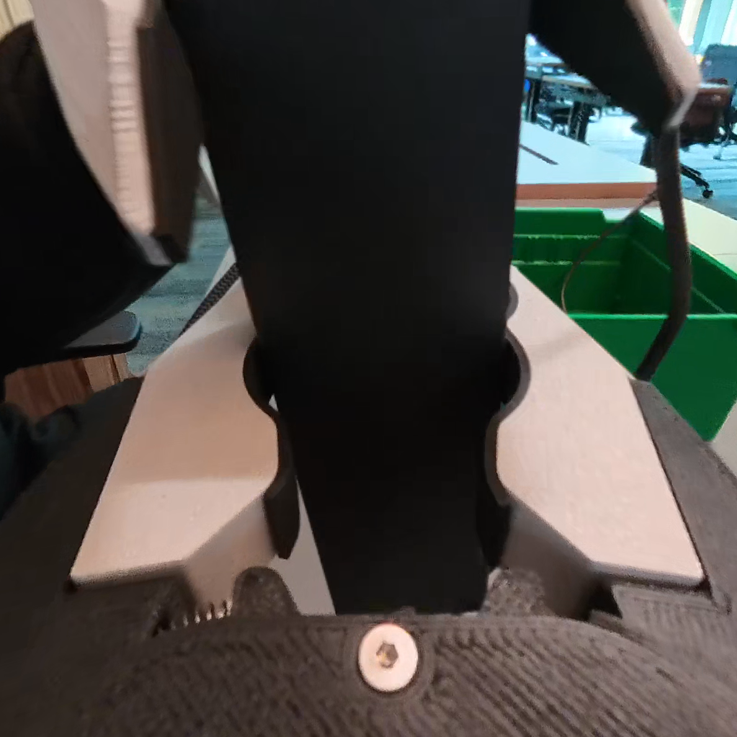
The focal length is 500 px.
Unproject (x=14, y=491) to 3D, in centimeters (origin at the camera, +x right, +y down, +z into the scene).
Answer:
(-24.6, 8.1, 37.4)

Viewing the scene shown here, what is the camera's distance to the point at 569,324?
4.01 inches

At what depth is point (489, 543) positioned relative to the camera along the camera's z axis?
0.081 metres

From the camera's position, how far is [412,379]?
100mm

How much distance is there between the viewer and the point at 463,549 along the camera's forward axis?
0.129 m

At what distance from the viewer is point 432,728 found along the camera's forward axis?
0.049 m

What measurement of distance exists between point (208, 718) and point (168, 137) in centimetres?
5.8

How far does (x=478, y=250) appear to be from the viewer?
8.2 cm

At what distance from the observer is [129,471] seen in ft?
0.251

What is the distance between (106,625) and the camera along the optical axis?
0.061 m

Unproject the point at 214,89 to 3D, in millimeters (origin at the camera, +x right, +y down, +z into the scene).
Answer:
(-21, -38, 64)

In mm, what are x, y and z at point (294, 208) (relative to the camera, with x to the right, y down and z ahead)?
(-11, -26, 76)

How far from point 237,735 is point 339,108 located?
2.79 inches

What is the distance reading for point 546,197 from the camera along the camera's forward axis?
836mm
